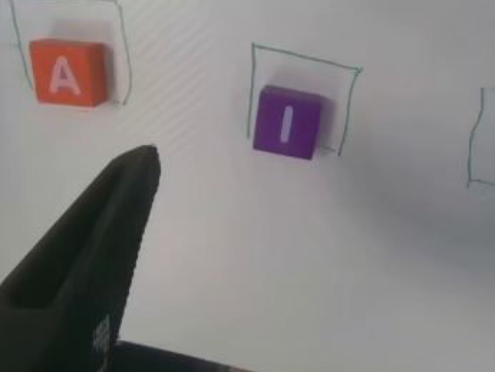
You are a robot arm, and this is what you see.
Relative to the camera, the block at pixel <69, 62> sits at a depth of 8.7 inches.
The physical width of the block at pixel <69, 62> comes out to 1.3 inches.
